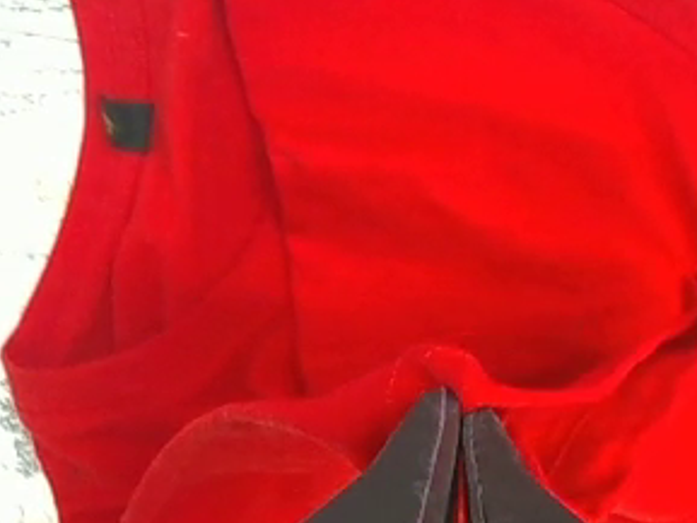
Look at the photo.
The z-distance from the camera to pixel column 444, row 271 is 0.31 meters.
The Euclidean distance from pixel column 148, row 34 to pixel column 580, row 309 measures 0.17 meters.
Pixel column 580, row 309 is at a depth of 0.32 meters.
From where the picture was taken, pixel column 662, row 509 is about 0.31 meters away.
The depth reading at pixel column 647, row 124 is 0.31 meters.
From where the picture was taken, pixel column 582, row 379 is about 0.31 meters away.
